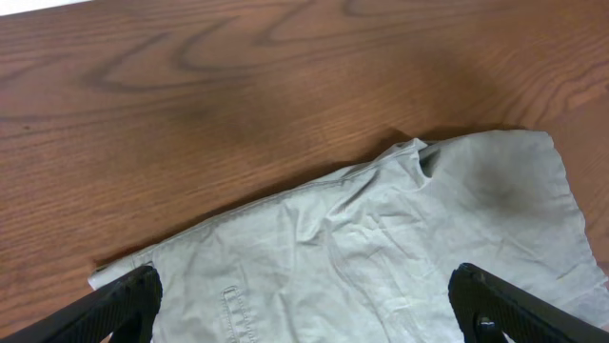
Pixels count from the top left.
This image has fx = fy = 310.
Could you estimate how far the spot at (290, 147) is from the camera?
Options: 17.2 cm | 36.2 cm
36.2 cm
What is the distance between the camera and the spot at (51, 176)?
Options: 14.7 cm | 30.1 cm
30.1 cm
What depth would a depth sensor at the camera report for the spot at (192, 252)?
Options: 19.7 cm | 29.2 cm | 43.1 cm
29.2 cm
